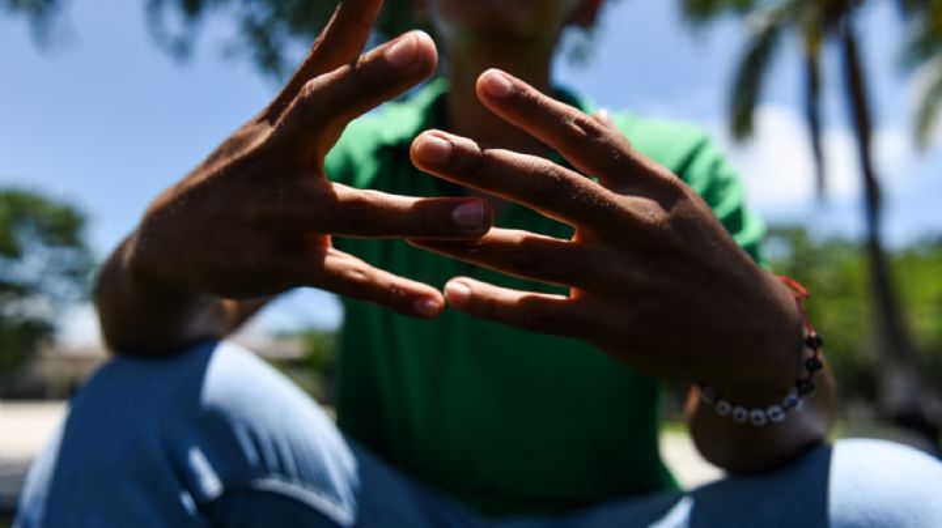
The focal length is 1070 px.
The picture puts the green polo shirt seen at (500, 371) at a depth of 1095 mm.
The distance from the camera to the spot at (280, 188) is 744 mm.
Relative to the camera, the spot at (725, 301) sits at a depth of 756 mm.
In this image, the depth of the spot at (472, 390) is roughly 1091 mm.
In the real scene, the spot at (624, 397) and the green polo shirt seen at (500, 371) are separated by 130 mm, point to point.
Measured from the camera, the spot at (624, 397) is 1094 mm away.
